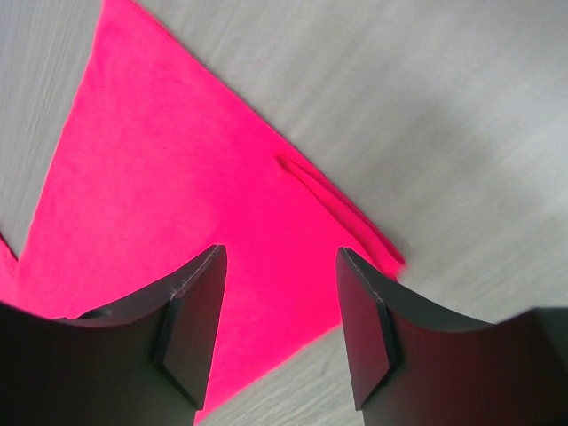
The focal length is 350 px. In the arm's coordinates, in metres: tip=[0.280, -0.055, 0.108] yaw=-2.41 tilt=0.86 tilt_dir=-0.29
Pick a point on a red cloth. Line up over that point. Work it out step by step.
Red cloth: at (166, 170)
Going straight down, the gripper lands at: (354, 219)
Gap right in the image ≈ -0.172 m
Gap up in the image ≈ 0.027 m
Image right, in the arm's axes = (cos(yaw), sin(yaw)) = (cos(-2.41), sin(-2.41)) = (-0.744, -0.668)
Image up, in the arm's axes = (-sin(yaw), cos(yaw)) = (0.668, -0.744)
Move = gap right · image right + gap up · image up = -0.172 · (-0.744, -0.668) + 0.027 · (0.668, -0.744) = (0.146, 0.095) m
Target = tip + move = (0.280, -0.055) + (0.146, 0.095) = (0.426, 0.040) m
Distance to move = √(0.146² + 0.095²) = 0.174 m
Lined up before the move (within 0.02 m)? 0.174 ≥ 0.02, so no
